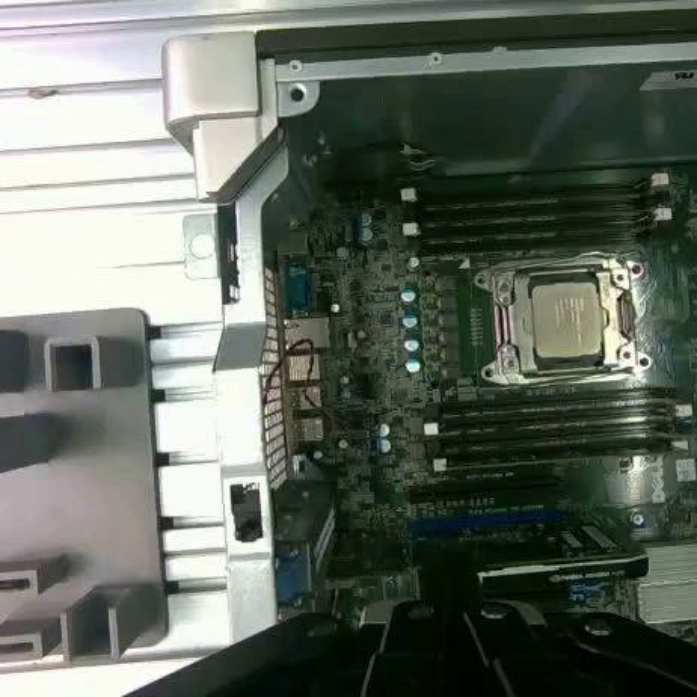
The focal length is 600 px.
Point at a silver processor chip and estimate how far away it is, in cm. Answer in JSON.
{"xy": [569, 320], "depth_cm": 35.2}
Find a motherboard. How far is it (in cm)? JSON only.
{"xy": [539, 380], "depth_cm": 35.6}
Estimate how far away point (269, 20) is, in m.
0.382
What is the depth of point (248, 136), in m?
0.211
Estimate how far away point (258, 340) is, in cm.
21.5
